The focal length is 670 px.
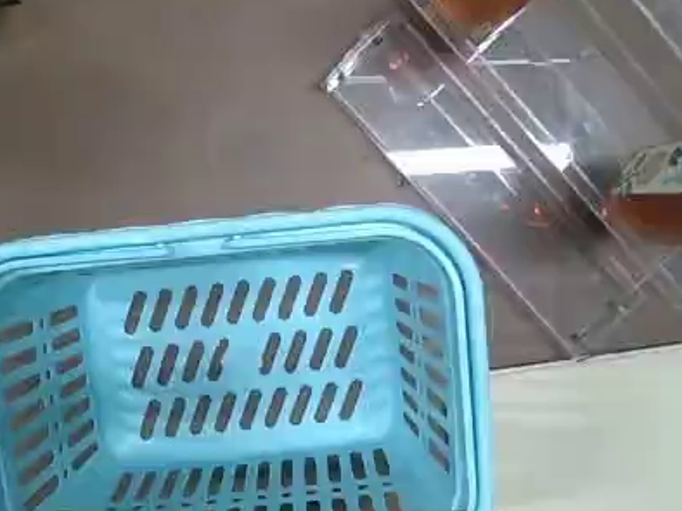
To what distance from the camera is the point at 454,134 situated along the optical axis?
565 millimetres

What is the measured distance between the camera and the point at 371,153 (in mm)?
563

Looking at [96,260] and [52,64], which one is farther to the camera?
[52,64]

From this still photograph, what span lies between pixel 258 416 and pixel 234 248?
0.223 m

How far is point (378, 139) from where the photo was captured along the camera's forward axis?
56.2 cm

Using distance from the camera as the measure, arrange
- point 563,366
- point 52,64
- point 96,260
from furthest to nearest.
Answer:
point 563,366
point 52,64
point 96,260

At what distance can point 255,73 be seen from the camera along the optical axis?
21.79 inches

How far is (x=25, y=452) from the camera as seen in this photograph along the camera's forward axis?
42.9 cm

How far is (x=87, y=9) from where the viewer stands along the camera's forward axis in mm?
543

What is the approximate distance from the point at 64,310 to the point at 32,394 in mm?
82

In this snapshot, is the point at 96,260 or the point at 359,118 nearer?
the point at 96,260

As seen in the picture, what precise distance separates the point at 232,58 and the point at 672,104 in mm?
361

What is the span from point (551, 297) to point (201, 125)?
325mm

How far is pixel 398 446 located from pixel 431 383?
0.339 ft

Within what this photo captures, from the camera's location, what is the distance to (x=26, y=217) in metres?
0.549

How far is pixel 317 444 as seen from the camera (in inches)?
22.34

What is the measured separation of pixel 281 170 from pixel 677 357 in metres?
0.375

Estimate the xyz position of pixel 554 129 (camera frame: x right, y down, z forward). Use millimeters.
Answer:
(174, -102, 569)

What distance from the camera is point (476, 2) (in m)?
0.422

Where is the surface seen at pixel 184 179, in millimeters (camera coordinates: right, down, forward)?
(-130, -62, 555)

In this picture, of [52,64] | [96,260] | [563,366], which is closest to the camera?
[96,260]

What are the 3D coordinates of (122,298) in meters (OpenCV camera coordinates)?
(-0.184, 0.036, 0.553)

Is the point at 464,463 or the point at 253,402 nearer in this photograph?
the point at 464,463
